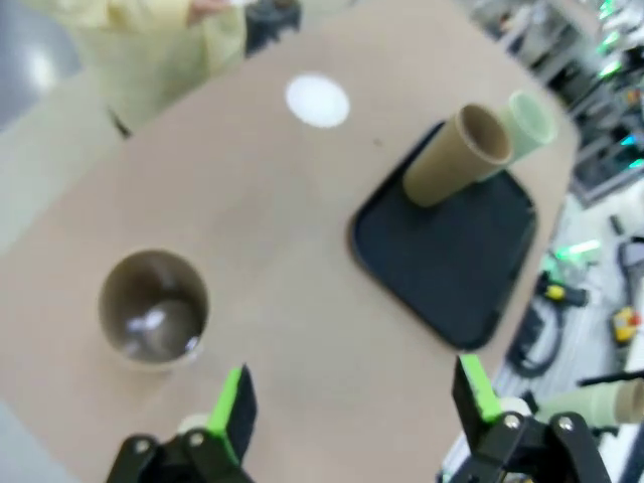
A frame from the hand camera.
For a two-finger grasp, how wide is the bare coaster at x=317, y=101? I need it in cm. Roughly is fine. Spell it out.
Ten centimetres.
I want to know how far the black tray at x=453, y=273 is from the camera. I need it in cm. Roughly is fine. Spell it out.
Fifty-one centimetres.
